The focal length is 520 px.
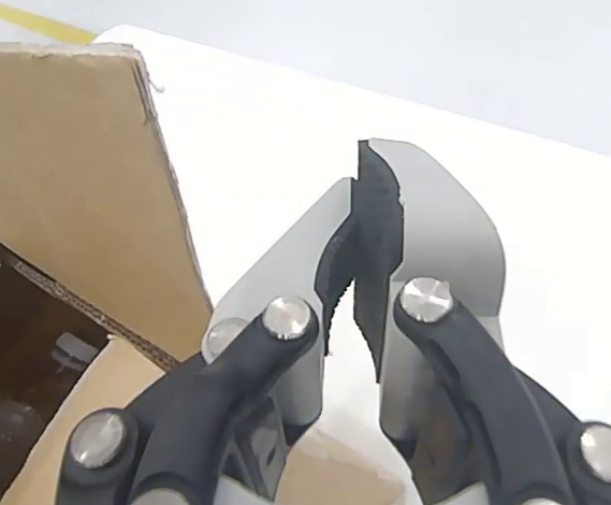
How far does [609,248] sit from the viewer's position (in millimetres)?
292

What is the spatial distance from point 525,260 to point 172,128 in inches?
15.77

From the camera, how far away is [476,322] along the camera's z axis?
8.2cm

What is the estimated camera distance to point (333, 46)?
153.3cm

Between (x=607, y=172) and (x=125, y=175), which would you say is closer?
(x=125, y=175)

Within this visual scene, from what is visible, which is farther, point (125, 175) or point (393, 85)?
point (393, 85)

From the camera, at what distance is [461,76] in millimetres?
1259

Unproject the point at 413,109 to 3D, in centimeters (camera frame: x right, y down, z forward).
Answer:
(8.8, -12.1, 41.6)

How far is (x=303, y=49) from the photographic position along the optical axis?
5.221 ft

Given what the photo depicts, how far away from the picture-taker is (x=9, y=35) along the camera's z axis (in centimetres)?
257.4

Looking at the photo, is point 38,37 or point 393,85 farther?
point 38,37

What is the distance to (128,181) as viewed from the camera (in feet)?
0.391

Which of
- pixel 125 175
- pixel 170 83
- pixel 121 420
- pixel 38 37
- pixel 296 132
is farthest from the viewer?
pixel 38 37

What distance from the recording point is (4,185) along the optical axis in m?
0.191

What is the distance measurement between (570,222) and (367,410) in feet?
0.566

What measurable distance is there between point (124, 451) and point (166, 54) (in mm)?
658

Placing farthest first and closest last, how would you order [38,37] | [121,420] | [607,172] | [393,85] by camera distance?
1. [38,37]
2. [393,85]
3. [607,172]
4. [121,420]

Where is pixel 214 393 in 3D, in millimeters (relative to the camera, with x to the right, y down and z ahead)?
(-13, 19, 77)

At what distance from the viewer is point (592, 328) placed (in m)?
0.280

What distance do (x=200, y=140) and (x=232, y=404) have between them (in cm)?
48.2

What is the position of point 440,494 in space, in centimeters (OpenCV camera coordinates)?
(2.1, 3.8, 8.4)

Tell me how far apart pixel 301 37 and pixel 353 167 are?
1374mm

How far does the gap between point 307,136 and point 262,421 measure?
39.7cm
